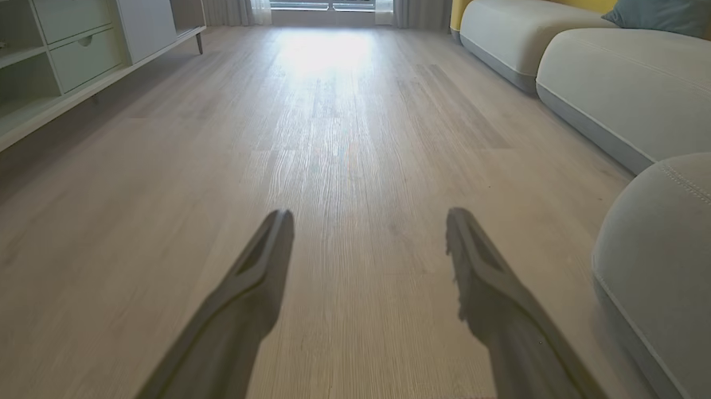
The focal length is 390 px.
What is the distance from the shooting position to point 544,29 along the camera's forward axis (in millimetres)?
1527

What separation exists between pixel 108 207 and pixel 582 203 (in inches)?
48.12

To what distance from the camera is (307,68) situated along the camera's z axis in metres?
2.053

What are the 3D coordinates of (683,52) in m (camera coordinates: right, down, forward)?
(0.934, -0.417, 1.006)

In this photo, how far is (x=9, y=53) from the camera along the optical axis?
0.977m

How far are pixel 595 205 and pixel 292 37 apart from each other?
2.275 meters

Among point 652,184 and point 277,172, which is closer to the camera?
point 652,184

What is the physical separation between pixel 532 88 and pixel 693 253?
1367 mm

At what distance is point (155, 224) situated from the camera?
95.1 cm

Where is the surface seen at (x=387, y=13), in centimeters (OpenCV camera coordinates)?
(25.1, -150.8, 304.9)

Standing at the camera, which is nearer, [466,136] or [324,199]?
[324,199]

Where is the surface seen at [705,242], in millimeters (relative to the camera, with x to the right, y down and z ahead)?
(427, 55, 443)

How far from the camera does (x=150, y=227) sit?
37.05 inches

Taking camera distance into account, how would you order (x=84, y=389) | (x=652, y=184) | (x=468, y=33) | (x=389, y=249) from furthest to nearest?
1. (x=468, y=33)
2. (x=389, y=249)
3. (x=84, y=389)
4. (x=652, y=184)

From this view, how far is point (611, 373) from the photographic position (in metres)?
0.618

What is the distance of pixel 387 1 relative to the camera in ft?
9.932

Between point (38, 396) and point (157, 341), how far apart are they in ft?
0.567

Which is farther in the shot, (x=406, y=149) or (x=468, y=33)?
(x=468, y=33)

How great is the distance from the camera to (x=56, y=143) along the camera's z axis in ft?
4.237

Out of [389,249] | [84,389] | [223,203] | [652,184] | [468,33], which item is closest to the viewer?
[652,184]

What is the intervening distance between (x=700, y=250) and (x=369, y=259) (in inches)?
22.08

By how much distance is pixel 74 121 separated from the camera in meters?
1.440

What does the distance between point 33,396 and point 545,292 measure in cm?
88.1
